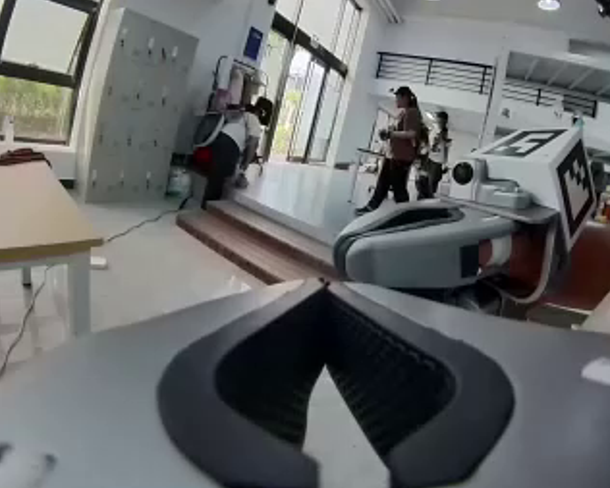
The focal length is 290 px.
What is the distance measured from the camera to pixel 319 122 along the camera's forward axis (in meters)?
4.80

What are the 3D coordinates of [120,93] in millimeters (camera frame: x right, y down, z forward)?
(-1829, -1321, 2300)

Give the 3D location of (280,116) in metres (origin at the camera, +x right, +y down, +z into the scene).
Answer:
(-0.438, -2.139, 4.616)

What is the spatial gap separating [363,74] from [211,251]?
405.5cm

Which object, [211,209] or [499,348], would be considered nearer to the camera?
[499,348]

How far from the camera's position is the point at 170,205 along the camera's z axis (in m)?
3.18

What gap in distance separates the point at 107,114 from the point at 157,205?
1.11 m

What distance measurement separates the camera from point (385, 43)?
4.45 metres

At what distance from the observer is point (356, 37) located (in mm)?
4200

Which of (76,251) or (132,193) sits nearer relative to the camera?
(76,251)

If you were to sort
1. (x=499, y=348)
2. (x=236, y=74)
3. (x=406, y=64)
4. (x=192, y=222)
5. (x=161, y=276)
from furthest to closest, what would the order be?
(x=406, y=64) > (x=236, y=74) > (x=192, y=222) > (x=161, y=276) > (x=499, y=348)

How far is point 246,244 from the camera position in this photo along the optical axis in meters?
2.62

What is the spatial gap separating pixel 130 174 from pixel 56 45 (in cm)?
166.1

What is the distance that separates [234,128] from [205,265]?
1.57 metres

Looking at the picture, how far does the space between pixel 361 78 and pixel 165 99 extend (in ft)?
11.25

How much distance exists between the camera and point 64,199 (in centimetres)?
84.8

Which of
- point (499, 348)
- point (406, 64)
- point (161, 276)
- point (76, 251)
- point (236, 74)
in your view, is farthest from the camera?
point (406, 64)

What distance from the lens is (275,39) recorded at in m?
3.97

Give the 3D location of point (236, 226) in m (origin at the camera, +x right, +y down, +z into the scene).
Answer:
(-0.664, -0.153, 2.850)

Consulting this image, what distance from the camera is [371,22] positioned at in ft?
13.16

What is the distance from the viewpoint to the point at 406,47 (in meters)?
4.24

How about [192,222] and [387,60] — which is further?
[387,60]

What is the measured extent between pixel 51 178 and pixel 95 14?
2.77 m
